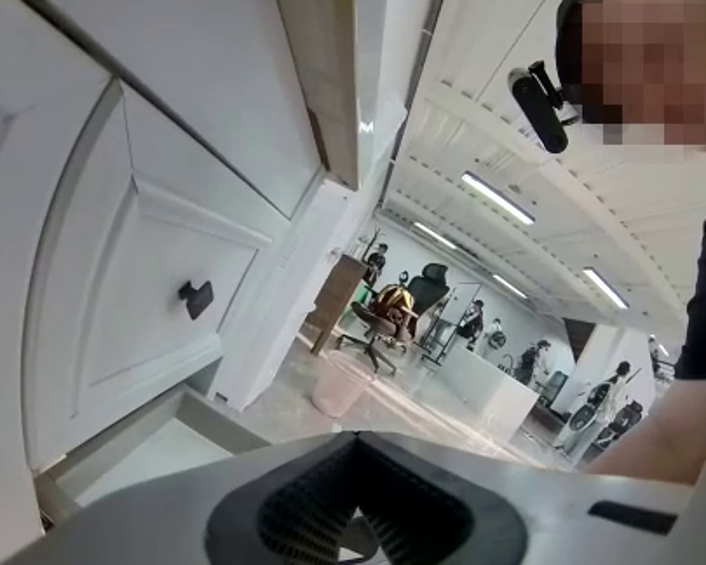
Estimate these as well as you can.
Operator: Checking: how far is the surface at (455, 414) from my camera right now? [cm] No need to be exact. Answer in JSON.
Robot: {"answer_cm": 250}
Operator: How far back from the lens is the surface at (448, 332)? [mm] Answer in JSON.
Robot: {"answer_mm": 5215}
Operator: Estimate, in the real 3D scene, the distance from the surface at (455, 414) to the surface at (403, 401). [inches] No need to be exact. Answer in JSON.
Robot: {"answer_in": 36}
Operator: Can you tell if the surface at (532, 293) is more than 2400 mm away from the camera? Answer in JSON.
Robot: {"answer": true}
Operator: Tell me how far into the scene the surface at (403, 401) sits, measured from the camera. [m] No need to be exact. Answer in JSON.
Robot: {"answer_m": 2.05}
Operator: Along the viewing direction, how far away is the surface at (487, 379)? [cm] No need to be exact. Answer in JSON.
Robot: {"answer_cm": 349}
